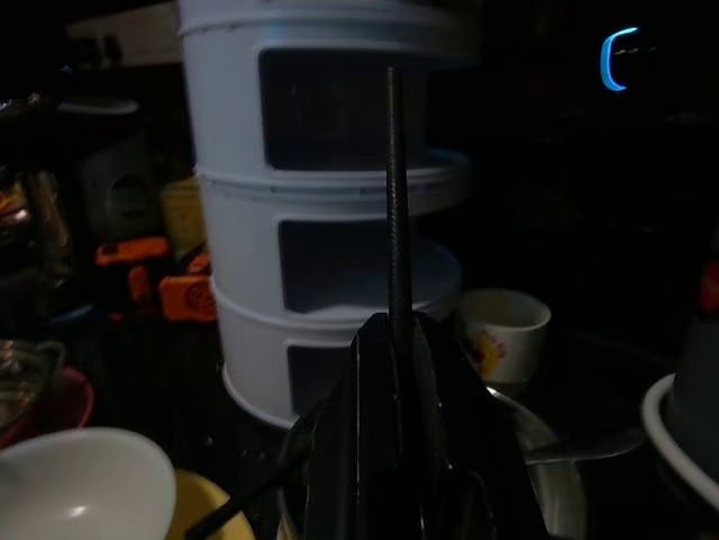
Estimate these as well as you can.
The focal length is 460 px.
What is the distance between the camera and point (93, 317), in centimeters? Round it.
About 61 centimetres.
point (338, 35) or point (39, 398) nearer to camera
Point (338, 35).
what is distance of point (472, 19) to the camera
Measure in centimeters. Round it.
About 34 centimetres.
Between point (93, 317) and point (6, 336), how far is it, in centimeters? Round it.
About 9 centimetres.
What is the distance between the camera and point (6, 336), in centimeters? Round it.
About 56 centimetres.
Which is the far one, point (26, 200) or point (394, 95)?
Point (26, 200).
